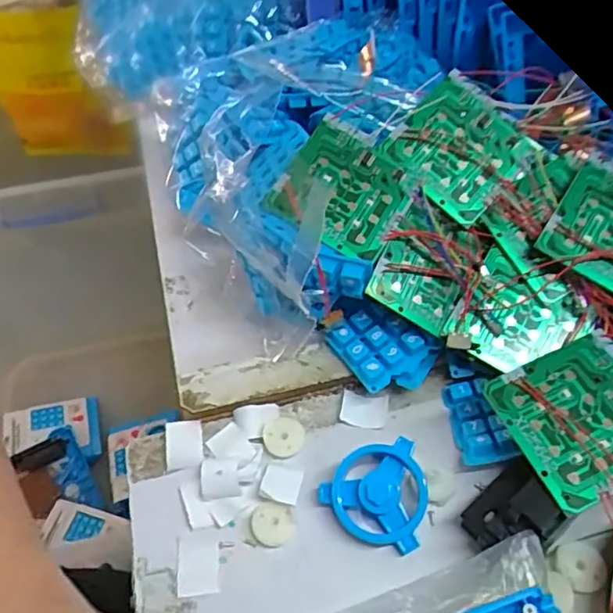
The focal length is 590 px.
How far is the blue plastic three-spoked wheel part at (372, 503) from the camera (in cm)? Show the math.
Opposite edges: (400, 436), (401, 555)
Real span ≈ 6.1 cm
Span in pixels = √((401 − 400)² + (555 − 436)²) = 119 px
Depth = focal length × real span / span in pixels = 590 × 6.1 / 119 = 30.2 cm
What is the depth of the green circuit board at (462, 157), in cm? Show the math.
Opposite edges: (425, 96), (513, 181)
Real span ≈ 7.4 cm
Span in pixels = √((513 − 425)² + (181 − 96)²) = 122 px
Depth = focal length × real span / span in pixels = 590 × 7.4 / 122 = 35.8 cm
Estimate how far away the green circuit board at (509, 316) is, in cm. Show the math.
Opposite edges: (481, 264), (592, 329)
Real span ≈ 7.3 cm
Span in pixels = √((592 − 481)² + (329 − 264)²) = 129 px
Depth = focal length × real span / span in pixels = 590 × 7.3 / 129 = 33.4 cm
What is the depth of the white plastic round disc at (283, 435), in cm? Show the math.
Opposite edges: (261, 437), (305, 437)
Real span ≈ 2.5 cm
Span in pixels = 305 − 261 = 44 px
Depth = focal length × real span / span in pixels = 590 × 2.5 / 44 = 33.5 cm
